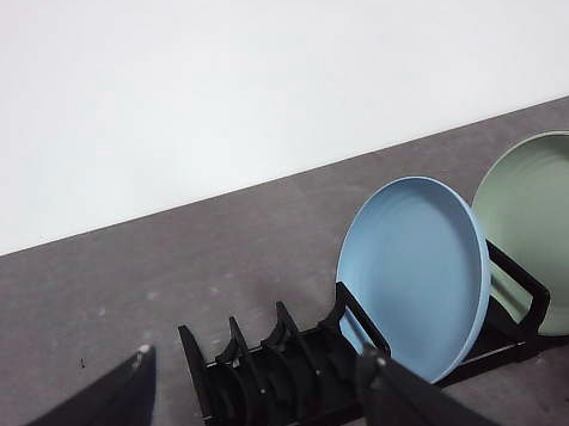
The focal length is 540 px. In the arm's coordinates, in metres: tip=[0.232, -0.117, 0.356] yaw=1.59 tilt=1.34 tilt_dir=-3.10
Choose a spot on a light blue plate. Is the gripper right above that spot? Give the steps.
Light blue plate: pixel (414, 267)
Spot straight below the gripper: below the image
Offset right in the image ≈ 0.128 m
Offset up in the image ≈ 0.350 m
Image right, in the arm's axes = (cos(yaw), sin(yaw)) = (cos(1.59), sin(1.59)) = (-0.019, 1.000)
Image up, in the arm's axes = (-sin(yaw), cos(yaw)) = (-1.000, -0.019)
Move = offset right × image right + offset up × image up = 0.128 × (-0.019, 1.000) + 0.350 × (-1.000, -0.019) = (-0.352, 0.121) m
Target = tip + move = (0.232, -0.117) + (-0.352, 0.121) = (-0.120, 0.004) m
Length of the move = √((-0.352)² + 0.121²) = 0.372 m
Lined up (within 0.02 m)? 0.372 ≥ 0.02, so no
